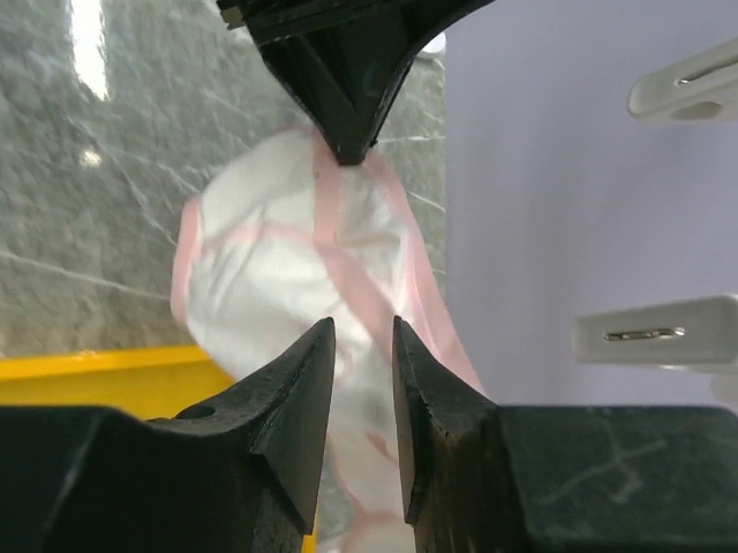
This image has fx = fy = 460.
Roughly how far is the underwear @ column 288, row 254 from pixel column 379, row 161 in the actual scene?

That's roughly 7.4 cm.

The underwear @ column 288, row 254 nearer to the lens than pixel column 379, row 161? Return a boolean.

true

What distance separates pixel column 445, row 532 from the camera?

Roughly 5.8 cm.

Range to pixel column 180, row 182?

I'd estimate 39.3 cm.

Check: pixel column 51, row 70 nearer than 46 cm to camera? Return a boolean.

true

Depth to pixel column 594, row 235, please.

Looks like 44.7 cm.

